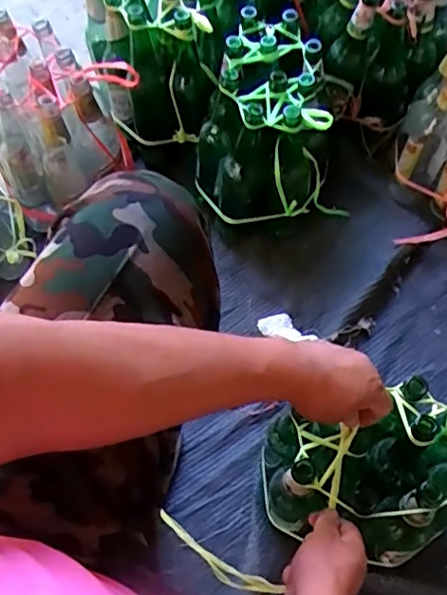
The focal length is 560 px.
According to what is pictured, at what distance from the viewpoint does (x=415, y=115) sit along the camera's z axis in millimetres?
956

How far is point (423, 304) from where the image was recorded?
0.942 metres

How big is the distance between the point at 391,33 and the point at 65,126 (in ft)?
1.718

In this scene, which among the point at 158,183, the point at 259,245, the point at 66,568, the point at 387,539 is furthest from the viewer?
the point at 259,245

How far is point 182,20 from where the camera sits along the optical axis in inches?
36.31

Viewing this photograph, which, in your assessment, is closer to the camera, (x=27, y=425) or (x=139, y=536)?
(x=27, y=425)

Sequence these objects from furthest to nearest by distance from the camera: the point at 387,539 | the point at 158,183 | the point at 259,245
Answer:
the point at 259,245, the point at 387,539, the point at 158,183

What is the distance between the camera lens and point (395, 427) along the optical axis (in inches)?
27.47

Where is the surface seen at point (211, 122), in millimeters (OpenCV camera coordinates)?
(-18, -269, 908)

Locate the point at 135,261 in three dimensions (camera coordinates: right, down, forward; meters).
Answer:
(-0.070, -0.027, 0.454)

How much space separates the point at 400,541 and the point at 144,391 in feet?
1.386

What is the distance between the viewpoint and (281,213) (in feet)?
3.118

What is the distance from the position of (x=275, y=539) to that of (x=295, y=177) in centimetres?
54.2

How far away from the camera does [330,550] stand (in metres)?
0.490

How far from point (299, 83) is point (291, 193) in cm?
15.7

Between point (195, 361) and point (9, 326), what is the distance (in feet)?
0.451

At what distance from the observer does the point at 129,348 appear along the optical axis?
1.288 feet

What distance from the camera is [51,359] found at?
1.148ft

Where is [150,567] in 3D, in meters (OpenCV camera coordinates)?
(-0.065, 0.240, 0.476)

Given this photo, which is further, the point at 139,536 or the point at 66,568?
the point at 139,536

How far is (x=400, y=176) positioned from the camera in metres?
0.978

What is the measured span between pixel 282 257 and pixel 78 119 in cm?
40.0

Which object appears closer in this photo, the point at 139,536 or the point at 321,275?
the point at 139,536
